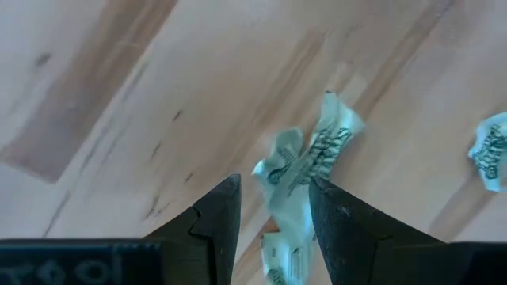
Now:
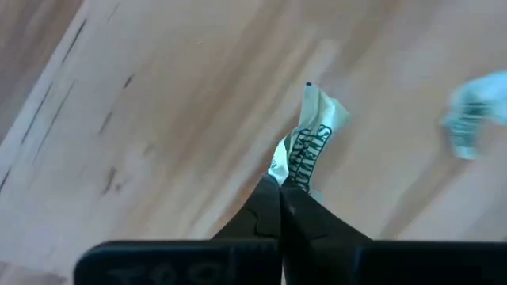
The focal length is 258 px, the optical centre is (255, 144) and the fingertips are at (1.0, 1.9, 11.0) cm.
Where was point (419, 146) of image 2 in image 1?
[445, 177]
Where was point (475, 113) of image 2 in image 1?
[499, 146]
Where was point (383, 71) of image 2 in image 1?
[409, 105]
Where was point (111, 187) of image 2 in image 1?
[154, 210]
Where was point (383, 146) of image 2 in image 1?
[410, 175]
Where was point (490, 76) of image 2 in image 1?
out of view
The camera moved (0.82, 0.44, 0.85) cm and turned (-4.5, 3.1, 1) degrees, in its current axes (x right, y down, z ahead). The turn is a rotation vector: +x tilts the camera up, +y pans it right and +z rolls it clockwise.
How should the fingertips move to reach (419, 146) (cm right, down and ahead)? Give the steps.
Same point in image 1: (445, 177)
Lens distortion: small
Corrected for the turn = (445, 177) rotated by (4.5, -3.1, -1) degrees = (424, 153)
Disparity in y = 153 - 146 = 7 px, too small to triangulate
Depth ≈ 14.7 cm
Right of the camera ≈ 9.5 cm
Down from the camera ≈ 0.1 cm
Offset = (right, down, depth) - fingertips = (9.5, 0.1, 14.7) - (1.0, 1.9, 11.0) = (8.5, -1.8, 3.7) cm
Between the fingers? no
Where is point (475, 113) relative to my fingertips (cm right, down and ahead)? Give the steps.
Same point in image 1: (499, 146)
Lens distortion: small
Corrected for the turn = (499, 146) rotated by (4.5, -3.1, -1) degrees = (474, 122)
Disparity in y = 122 - 113 = 9 px, too small to triangulate
Depth ≈ 14.0 cm
Right of the camera ≈ 12.2 cm
Down from the camera ≈ -1.7 cm
Offset = (right, down, depth) - fingertips = (12.2, -1.7, 14.0) - (1.0, 1.9, 11.0) = (11.2, -3.6, 3.0) cm
Between the fingers? no
